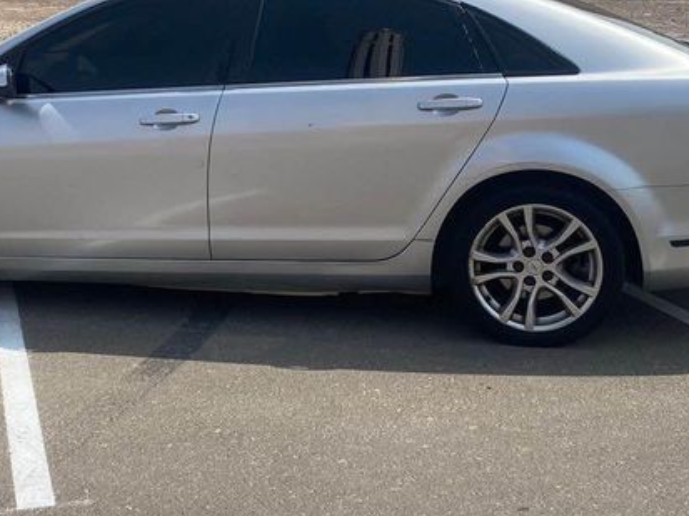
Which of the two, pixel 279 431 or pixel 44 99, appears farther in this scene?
pixel 44 99

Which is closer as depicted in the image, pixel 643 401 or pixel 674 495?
pixel 674 495

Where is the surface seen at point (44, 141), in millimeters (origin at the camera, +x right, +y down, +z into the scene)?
(-1289, -501, 5496)

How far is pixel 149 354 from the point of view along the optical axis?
5245mm

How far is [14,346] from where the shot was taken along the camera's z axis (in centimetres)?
535

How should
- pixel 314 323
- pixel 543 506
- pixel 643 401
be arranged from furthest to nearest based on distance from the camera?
pixel 314 323
pixel 643 401
pixel 543 506

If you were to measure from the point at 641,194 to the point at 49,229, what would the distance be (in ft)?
8.21

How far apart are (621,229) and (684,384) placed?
2.30ft

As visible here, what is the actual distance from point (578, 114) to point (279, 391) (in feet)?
5.37

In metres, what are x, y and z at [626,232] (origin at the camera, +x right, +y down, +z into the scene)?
(1.15, -0.10, 5.30)

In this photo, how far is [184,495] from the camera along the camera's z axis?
393 centimetres

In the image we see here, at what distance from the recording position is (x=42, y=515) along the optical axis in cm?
378

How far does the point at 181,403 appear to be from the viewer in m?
4.70

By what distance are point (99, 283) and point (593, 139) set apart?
7.68 ft

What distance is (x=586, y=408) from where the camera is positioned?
4.71 m

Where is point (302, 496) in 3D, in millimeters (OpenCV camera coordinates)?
(-127, 716, 3923)

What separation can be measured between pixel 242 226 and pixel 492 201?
1.05 meters

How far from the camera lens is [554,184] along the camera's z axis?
17.2ft

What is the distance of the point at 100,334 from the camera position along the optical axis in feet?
18.0

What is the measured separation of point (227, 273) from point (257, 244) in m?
0.19

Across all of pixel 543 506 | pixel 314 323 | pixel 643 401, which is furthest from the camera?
pixel 314 323

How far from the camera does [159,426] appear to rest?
448cm

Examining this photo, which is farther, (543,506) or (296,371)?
(296,371)
